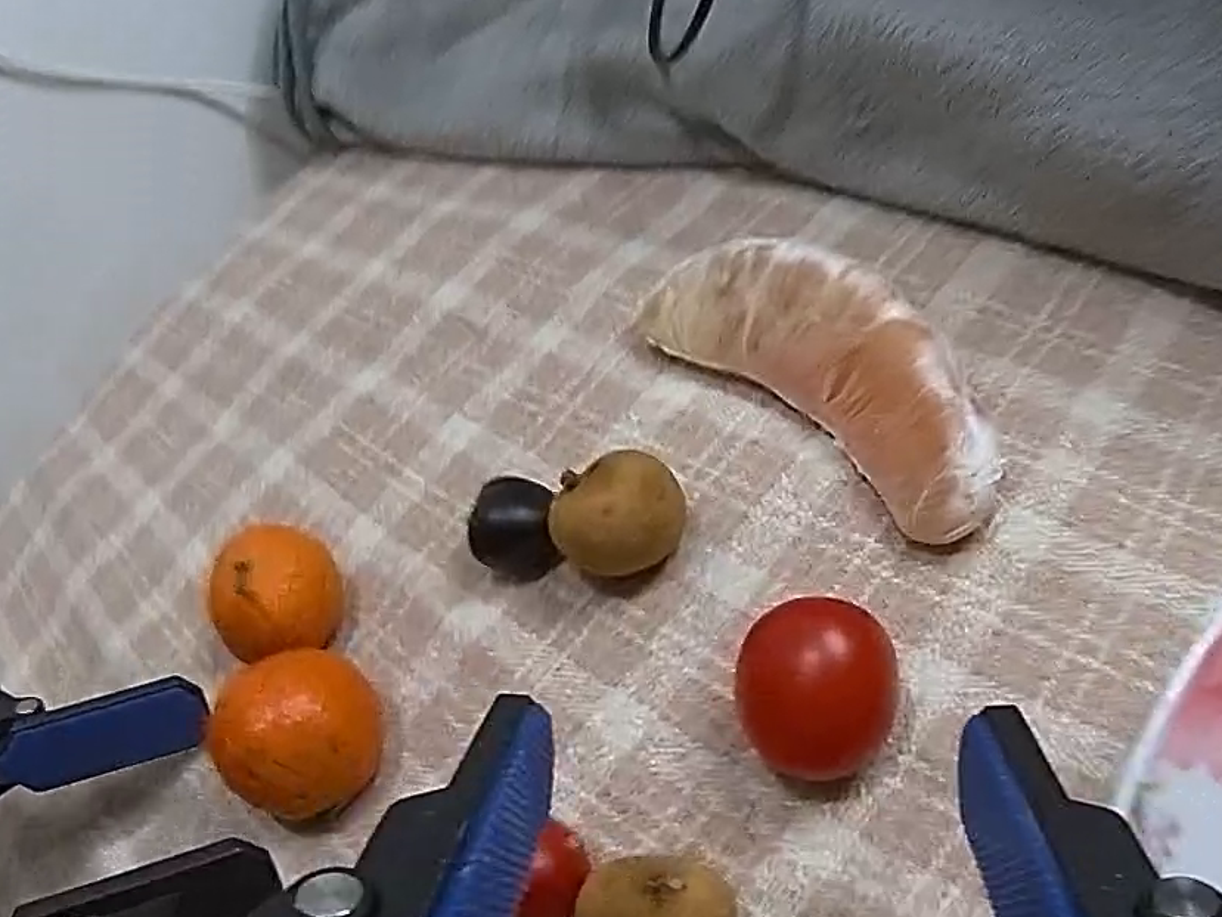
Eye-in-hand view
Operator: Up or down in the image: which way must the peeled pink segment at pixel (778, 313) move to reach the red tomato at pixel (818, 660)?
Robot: Down
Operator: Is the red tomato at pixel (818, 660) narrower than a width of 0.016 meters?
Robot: No
